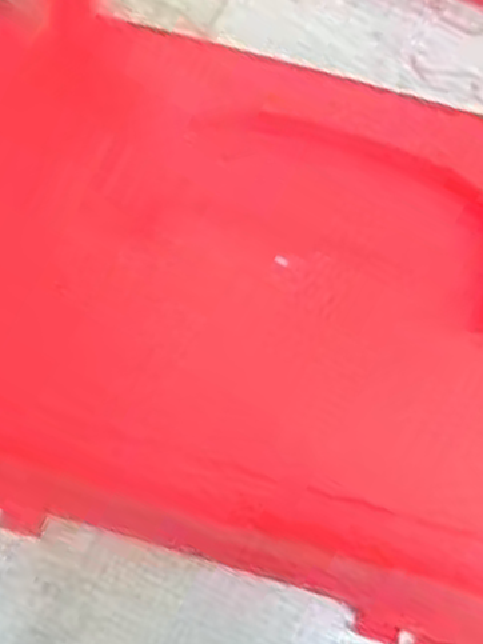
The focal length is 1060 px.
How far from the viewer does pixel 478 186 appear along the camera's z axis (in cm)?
39.7

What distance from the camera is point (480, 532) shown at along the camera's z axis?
0.374 meters

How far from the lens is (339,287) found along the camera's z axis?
0.389 m

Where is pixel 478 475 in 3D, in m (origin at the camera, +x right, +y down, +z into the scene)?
(0.085, 0.055, 0.376)

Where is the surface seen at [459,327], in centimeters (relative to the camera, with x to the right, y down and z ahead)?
(7.9, 0.2, 38.4)

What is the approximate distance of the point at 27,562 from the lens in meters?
0.427

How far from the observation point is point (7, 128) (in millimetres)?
391

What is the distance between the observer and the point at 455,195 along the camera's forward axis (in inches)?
15.56

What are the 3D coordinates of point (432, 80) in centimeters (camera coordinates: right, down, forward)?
(9.0, -11.3, 50.6)

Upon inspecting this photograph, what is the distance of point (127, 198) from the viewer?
394mm

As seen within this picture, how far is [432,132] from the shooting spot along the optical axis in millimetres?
401

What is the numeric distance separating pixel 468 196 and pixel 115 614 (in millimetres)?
213

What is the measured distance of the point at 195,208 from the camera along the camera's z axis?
1.287 feet

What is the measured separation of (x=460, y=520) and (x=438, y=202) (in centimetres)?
11.7

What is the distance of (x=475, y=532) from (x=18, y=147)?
0.217 m
